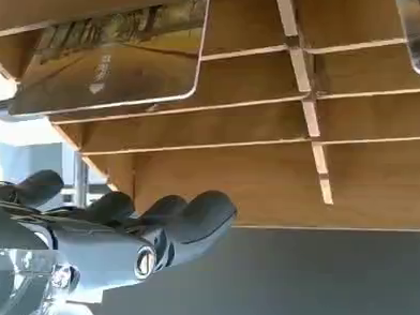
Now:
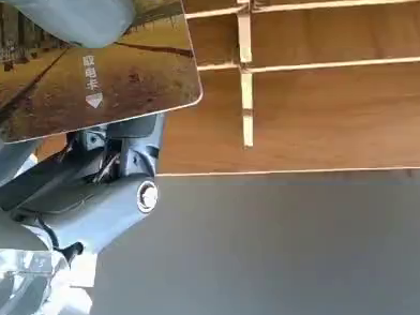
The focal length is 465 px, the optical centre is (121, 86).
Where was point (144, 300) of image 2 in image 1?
out of view
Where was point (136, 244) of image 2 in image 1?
[145, 289]
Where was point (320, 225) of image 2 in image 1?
[336, 282]
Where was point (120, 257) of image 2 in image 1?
[128, 301]
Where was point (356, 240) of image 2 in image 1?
[372, 301]
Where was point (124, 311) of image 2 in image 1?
out of view
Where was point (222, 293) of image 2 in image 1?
out of view
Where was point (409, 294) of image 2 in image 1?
out of view
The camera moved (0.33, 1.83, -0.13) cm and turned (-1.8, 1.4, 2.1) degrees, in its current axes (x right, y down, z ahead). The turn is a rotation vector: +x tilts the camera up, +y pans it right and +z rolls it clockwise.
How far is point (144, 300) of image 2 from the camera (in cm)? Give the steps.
Match in image 1: out of view, so can't triangulate
Estimated depth ≈ 30.6 cm
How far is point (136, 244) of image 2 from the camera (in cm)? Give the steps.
Match in image 1: (145, 289)
Lens distortion: small
Corrected for the turn = (145, 289) rotated by (1.8, -1.4, -2.1) degrees = (140, 271)
Parallax in y = 271 - 244 = 27 px
Pixels from centre = 271 - 86 = 185 px
Depth = (focal length * move down - pixels from centre * move ahead) / parallax = (465 * 1.83 - 185 * (-0.13)) / 27 = (850.95 - (-24.05)) / 27 = 875 / 27 = 32.4 cm
